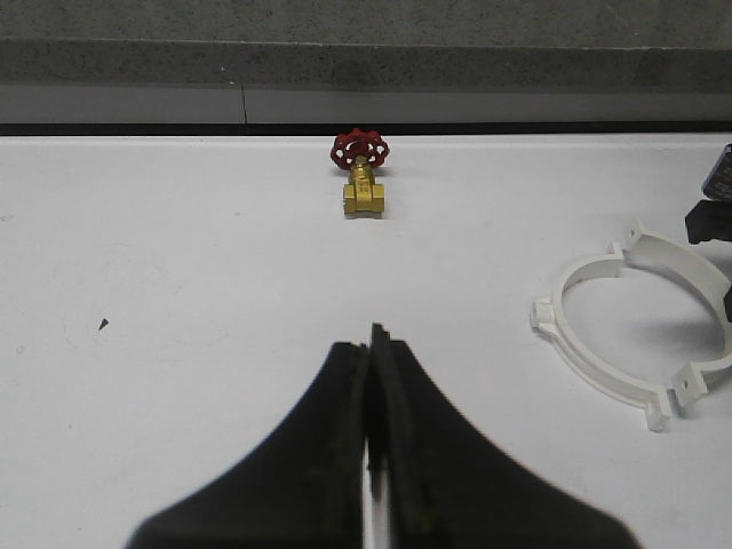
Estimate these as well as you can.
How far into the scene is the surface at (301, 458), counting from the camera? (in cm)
About 7.4 centimeters.
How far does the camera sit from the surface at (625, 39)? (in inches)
About 20.5 inches.
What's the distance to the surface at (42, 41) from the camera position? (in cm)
About 47.2 centimeters.
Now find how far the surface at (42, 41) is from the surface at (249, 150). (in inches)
About 7.4 inches.
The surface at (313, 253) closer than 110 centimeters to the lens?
Yep.
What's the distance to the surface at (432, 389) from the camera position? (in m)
About 0.101 meters.
